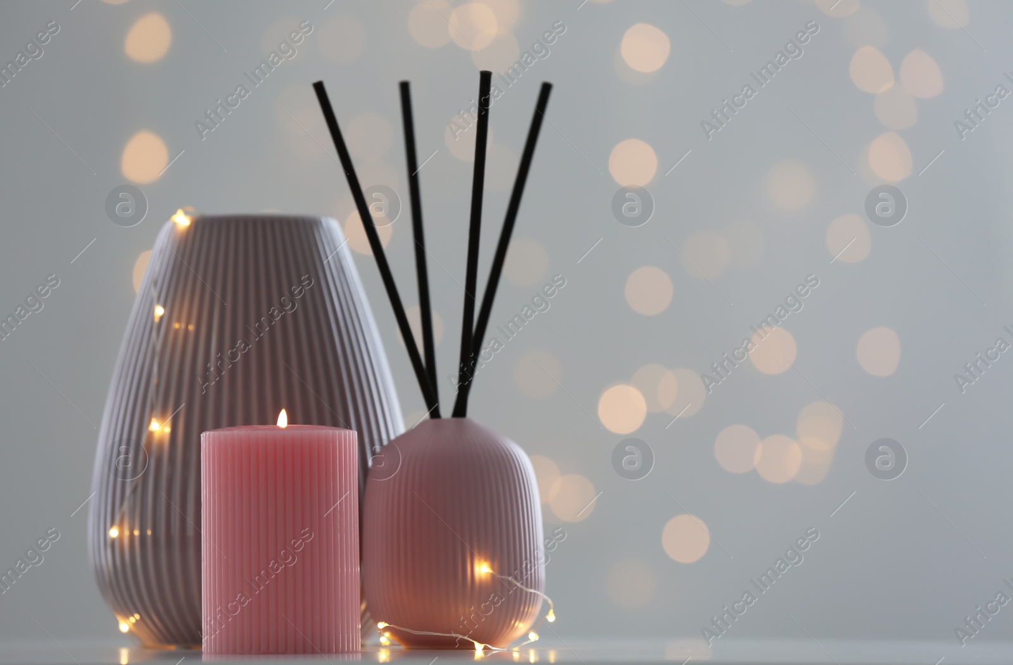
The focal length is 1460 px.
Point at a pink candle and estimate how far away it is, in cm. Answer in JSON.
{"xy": [280, 540], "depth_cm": 59.8}
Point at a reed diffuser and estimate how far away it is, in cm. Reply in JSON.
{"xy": [456, 460], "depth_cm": 64.6}
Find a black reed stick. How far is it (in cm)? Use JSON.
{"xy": [474, 240], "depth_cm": 68.6}
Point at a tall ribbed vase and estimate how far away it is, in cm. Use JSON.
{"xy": [216, 376], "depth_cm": 67.7}
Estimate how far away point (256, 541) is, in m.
0.60
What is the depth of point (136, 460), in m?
0.67
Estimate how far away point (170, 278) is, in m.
0.69
